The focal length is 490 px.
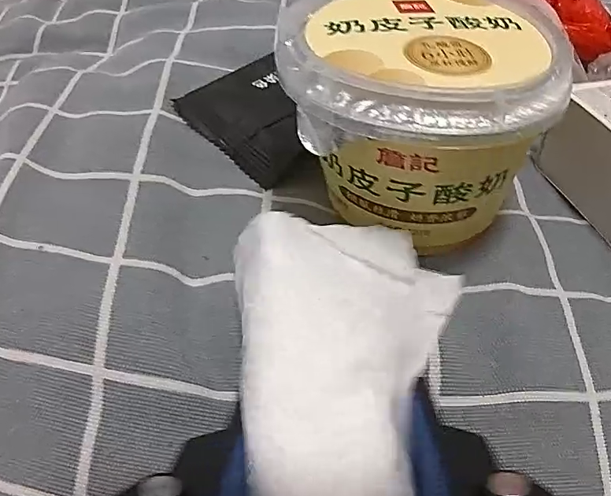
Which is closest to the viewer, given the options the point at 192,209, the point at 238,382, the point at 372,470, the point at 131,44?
the point at 372,470

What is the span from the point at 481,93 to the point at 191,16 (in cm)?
19.6

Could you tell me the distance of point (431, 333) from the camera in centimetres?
12.7

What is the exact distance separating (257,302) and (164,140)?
0.300 feet

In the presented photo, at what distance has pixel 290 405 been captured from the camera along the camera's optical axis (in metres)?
0.104

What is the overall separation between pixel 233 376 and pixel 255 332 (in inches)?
0.65

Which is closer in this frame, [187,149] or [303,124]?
[303,124]

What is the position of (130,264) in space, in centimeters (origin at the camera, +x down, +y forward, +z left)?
(0.5, 14.3, 5.4)

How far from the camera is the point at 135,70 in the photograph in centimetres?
21.1

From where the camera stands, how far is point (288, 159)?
177mm

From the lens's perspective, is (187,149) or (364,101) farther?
(187,149)

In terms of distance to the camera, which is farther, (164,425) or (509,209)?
(509,209)

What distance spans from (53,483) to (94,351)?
0.125 ft

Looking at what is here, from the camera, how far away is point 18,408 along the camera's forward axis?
11.0cm

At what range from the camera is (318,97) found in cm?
11.6

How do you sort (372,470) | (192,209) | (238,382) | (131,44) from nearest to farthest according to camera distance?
(372,470) < (238,382) < (192,209) < (131,44)

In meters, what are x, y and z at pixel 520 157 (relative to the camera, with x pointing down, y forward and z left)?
(-0.027, 0.128, -0.061)

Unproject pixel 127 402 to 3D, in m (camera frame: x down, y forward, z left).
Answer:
(0.040, 0.116, 0.047)

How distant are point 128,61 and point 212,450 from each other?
0.645 feet

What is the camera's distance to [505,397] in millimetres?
121

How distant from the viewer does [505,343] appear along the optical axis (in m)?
0.131

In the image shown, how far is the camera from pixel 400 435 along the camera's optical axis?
0.101 meters

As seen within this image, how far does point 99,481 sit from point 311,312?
2.76 inches
